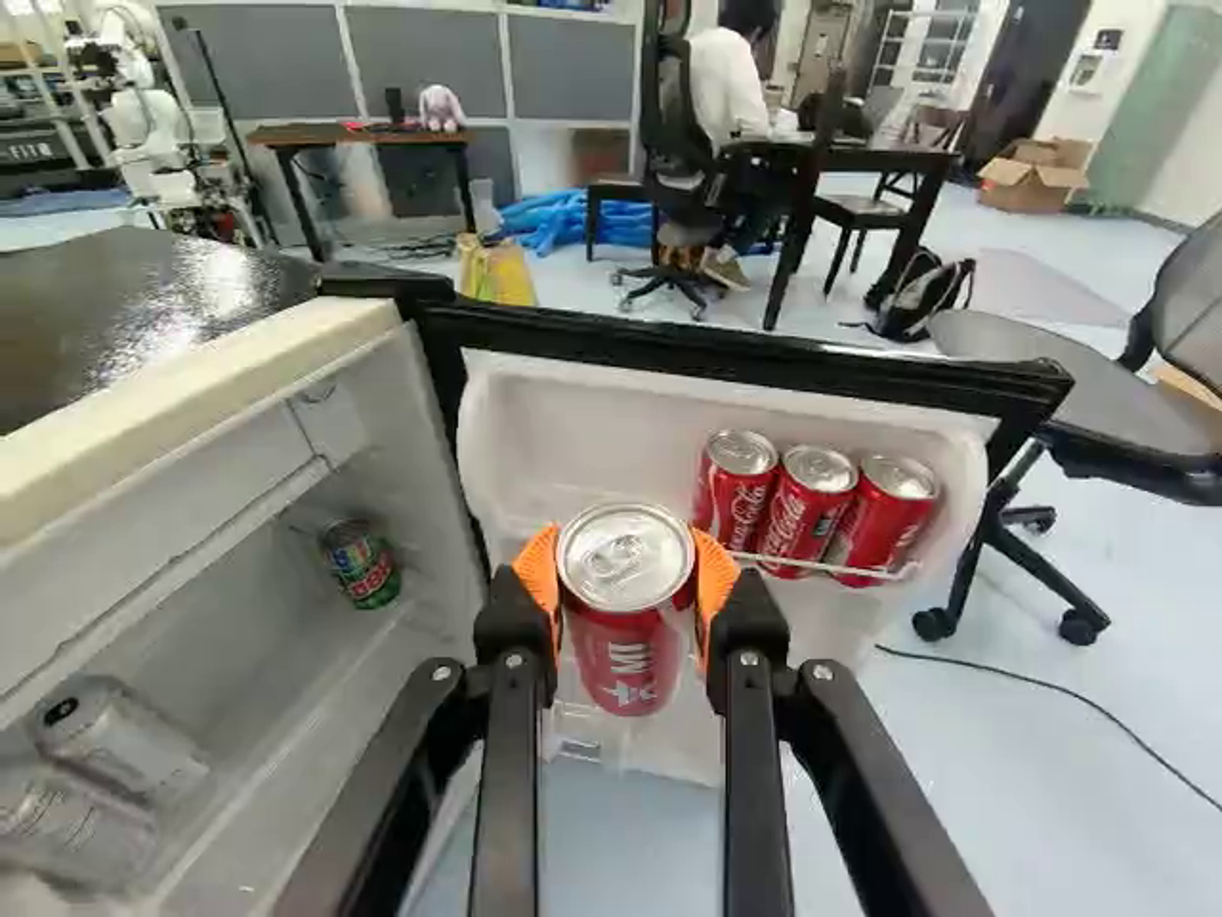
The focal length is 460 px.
Okay, the green-and-red can at (358, 566) versus the red metal can at (627, 661): which one's closer to the camera? Use a full sentence.
Comparing the green-and-red can at (358, 566) with the red metal can at (627, 661), the nearer to the camera is the red metal can.
What's the overall length of the green-and-red can at (358, 566)? [centimeters] Use a full sentence.
Lengthwise, the green-and-red can at (358, 566) comes in at around 11.6 cm.
Length of the straight line joining the red metal can at (627, 661) and the green-and-red can at (358, 566)? [centimeters] Use a full sentence.
Between the red metal can at (627, 661) and the green-and-red can at (358, 566), the distance is 46.0 cm.
